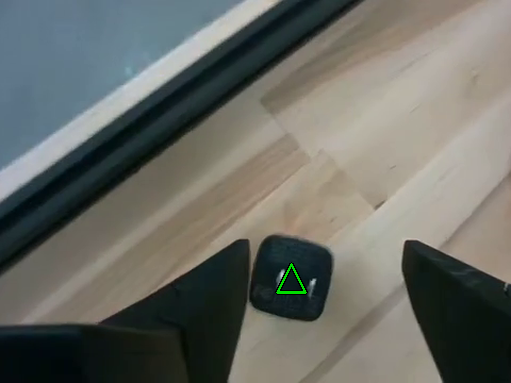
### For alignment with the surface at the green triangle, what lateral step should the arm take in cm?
1.2 to the left

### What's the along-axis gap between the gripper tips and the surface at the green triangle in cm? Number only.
2.1

